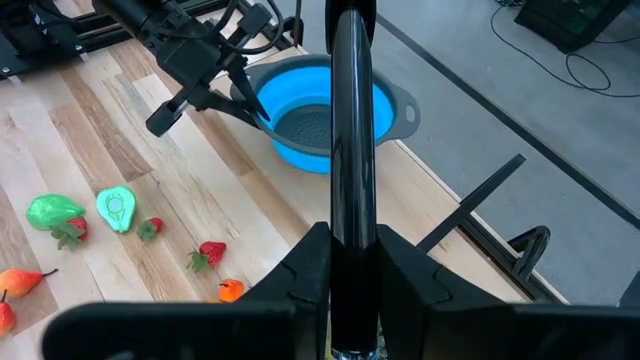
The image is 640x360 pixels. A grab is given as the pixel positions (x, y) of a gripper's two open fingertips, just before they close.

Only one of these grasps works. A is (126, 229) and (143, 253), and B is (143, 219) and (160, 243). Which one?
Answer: B

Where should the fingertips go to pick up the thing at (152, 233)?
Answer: [[140, 246], [161, 215]]

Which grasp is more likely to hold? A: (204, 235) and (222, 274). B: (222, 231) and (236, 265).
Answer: A

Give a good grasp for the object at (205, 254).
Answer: [[202, 240], [217, 272]]

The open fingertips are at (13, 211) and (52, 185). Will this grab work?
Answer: No

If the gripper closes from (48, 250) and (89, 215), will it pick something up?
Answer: Yes

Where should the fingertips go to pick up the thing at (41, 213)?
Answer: [[51, 242], [87, 212]]

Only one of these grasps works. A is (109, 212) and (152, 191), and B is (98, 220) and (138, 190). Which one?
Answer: B

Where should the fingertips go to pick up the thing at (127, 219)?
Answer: [[100, 226], [146, 196]]

